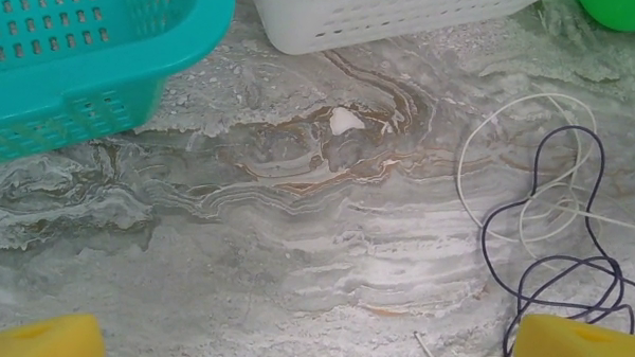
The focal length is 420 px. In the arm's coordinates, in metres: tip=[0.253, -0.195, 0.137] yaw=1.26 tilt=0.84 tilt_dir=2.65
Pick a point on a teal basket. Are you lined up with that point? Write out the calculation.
Teal basket: pixel (88, 14)
Going straight down, the gripper lands at: (258, 342)
Offset right in the picture ≈ -0.108 m
Offset up in the picture ≈ 0.177 m
Picture right, in the arm's axes = (cos(yaw), sin(yaw)) = (cos(1.26), sin(1.26)) = (0.306, 0.952)
Picture up, in the arm's axes = (-sin(yaw), cos(yaw)) = (-0.952, 0.306)
Move = offset right × picture right + offset up × picture up = -0.108 × (0.306, 0.952) + 0.177 × (-0.952, 0.306) = (-0.202, -0.049) m
New position = tip + move = (0.253, -0.195) + (-0.202, -0.049) = (0.051, -0.244) m
Length of the move = √((-0.202)² + (-0.049)²) = 0.208 m
Lined up (within 0.02 m)? 0.208 ≥ 0.02, so no
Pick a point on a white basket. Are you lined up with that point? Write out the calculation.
White basket: pixel (315, 11)
Going straight down, the gripper lands at: (258, 342)
Offset right in the picture ≈ 0.014 m
Offset up in the picture ≈ 0.145 m
Picture right, in the arm's axes = (cos(yaw), sin(yaw)) = (cos(1.26), sin(1.26)) = (0.306, 0.952)
Picture up, in the arm's axes = (-sin(yaw), cos(yaw)) = (-0.952, 0.306)
Move = offset right × picture right + offset up × picture up = 0.014 × (0.306, 0.952) + 0.145 × (-0.952, 0.306) = (-0.134, 0.058) m
New position = tip + move = (0.253, -0.195) + (-0.134, 0.058) = (0.119, -0.137) m
Length of the move = √((-0.134)² + 0.058²) = 0.146 m
Lined up (within 0.02 m)? 0.146 ≥ 0.02, so no
